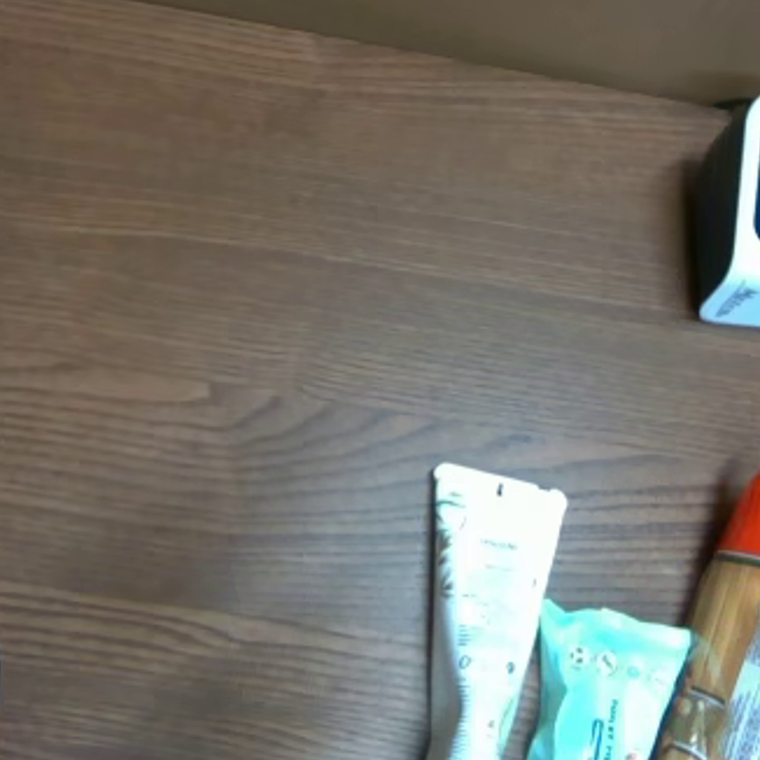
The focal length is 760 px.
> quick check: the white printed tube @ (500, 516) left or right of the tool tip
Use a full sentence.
To grasp the white printed tube @ (500, 516), the jaws have to slide right.
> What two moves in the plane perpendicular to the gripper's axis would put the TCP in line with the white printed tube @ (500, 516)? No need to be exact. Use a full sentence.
The gripper should go 7 centimeters to the right and 18 centimeters down.
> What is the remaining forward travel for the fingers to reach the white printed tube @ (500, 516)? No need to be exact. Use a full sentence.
The fingertips would draw even with the white printed tube @ (500, 516) after a forward move of 27 centimeters.
